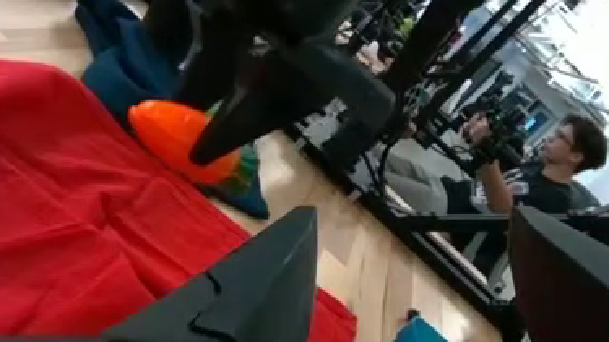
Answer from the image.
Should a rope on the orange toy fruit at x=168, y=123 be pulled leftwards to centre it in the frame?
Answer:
no
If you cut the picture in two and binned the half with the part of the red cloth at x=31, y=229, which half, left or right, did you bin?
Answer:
left
